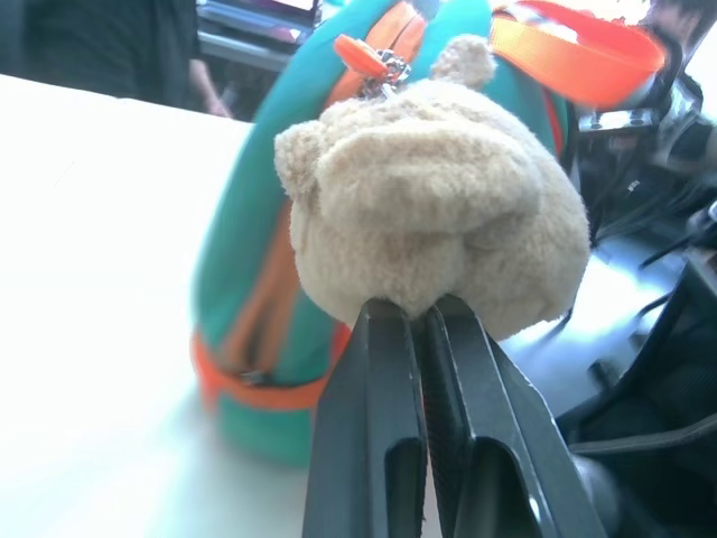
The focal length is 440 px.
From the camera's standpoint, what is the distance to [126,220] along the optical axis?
15.84 inches

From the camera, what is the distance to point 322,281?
0.098m

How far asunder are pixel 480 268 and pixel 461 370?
3.2 cm

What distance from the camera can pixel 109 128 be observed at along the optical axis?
517 mm

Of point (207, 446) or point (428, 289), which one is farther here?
point (207, 446)

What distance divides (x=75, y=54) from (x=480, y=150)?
1101 millimetres

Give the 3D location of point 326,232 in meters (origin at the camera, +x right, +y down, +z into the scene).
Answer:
(-0.007, -0.008, 0.093)

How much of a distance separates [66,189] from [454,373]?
453 millimetres

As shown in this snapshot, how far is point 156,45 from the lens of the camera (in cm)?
93.5

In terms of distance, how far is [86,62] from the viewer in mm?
906

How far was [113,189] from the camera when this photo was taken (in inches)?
16.96

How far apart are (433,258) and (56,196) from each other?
16.81 inches

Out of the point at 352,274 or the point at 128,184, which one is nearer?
the point at 352,274

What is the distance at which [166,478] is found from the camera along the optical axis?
23.9cm

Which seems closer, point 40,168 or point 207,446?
point 207,446

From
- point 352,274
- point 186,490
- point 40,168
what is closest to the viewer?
point 352,274

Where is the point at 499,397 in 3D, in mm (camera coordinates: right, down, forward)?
(21, 19, 65)

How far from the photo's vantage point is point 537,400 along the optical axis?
0.066m

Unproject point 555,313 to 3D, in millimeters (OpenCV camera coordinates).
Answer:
(46, 10, 104)

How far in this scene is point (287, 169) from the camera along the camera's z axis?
99mm

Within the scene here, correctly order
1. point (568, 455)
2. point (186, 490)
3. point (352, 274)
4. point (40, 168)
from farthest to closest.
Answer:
point (40, 168) > point (186, 490) > point (352, 274) > point (568, 455)

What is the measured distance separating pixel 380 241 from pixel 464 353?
27 mm
